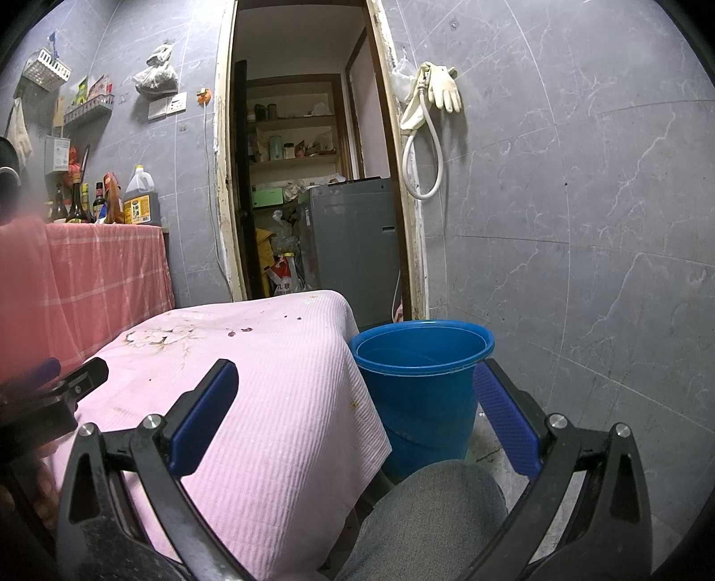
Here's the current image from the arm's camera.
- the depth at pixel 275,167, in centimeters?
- 206.6 centimeters.
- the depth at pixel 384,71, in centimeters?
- 94.4 centimeters.
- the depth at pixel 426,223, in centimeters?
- 105.6 centimeters.
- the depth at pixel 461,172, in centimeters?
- 86.9 centimeters.
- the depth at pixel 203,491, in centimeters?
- 11.9 centimeters.
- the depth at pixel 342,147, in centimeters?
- 209.8 centimeters.
